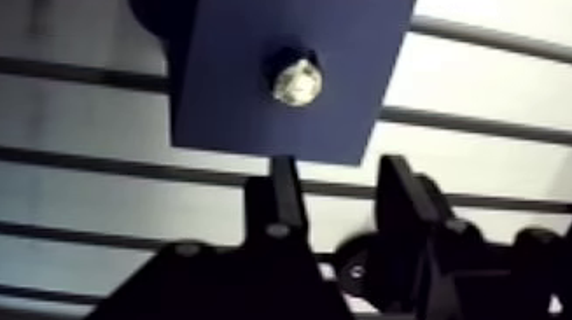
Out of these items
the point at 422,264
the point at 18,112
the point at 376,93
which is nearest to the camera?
the point at 422,264

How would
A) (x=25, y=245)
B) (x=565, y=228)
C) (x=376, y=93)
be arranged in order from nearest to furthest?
1. (x=376, y=93)
2. (x=25, y=245)
3. (x=565, y=228)

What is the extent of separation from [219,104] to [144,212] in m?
0.132

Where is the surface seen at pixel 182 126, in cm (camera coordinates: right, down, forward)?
(-3.7, -1.2, 23.8)

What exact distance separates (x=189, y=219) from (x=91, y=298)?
87 millimetres

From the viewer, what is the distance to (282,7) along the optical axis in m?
0.219

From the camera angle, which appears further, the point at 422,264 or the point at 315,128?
the point at 315,128

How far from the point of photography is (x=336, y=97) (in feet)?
0.793

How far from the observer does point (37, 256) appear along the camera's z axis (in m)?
0.355

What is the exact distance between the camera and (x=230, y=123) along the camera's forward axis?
9.47 inches

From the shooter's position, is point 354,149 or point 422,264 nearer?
point 422,264

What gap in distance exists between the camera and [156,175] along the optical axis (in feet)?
1.109

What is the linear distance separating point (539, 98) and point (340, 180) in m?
0.119

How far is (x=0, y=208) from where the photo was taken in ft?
1.089

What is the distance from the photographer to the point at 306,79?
22.6 centimetres

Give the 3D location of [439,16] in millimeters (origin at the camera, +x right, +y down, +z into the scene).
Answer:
(74, -67, 309)

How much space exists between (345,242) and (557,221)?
0.146 m

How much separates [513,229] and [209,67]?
25.7 centimetres

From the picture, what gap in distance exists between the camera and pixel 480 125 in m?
0.360

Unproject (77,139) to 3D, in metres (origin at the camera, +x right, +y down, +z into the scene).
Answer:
(-0.101, -0.010, 0.315)

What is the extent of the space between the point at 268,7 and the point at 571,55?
8.09 inches

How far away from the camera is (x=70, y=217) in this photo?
34.3 cm

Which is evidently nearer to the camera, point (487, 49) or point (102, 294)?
point (487, 49)
